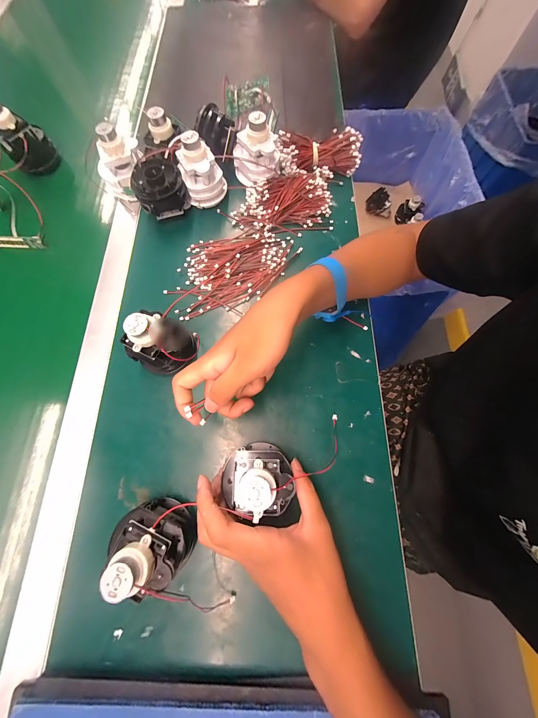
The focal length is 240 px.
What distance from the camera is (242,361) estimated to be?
7.85 inches

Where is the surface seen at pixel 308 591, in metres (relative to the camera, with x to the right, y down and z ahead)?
(0.030, 0.179, 0.193)

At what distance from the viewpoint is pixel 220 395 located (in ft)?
0.689

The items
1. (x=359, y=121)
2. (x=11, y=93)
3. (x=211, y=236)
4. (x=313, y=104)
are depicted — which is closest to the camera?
(x=211, y=236)

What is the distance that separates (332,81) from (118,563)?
0.816 m

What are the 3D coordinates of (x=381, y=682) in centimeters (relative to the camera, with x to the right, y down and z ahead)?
(8.4, 24.3, 19.0)

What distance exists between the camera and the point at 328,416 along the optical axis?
0.298 metres

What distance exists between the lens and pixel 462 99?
1.543 m

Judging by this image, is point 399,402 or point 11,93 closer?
point 399,402

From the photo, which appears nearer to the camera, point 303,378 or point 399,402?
point 303,378

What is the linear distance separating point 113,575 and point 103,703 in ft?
0.468

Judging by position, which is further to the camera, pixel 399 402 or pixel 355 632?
pixel 399 402

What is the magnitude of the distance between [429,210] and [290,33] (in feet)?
1.904

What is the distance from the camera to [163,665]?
0.751 ft

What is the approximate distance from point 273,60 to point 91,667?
978 mm

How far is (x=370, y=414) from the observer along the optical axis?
0.297 m

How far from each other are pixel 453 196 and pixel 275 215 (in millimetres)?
605

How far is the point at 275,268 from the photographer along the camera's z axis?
0.350 meters

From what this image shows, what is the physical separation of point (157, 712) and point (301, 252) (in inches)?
19.79

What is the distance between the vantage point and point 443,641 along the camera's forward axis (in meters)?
0.835

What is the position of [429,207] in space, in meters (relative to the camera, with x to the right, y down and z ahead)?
(0.504, -0.479, 0.766)

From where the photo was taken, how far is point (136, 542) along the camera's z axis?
8.06 inches

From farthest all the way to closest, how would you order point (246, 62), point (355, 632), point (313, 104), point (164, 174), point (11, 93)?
point (11, 93) → point (246, 62) → point (313, 104) → point (164, 174) → point (355, 632)
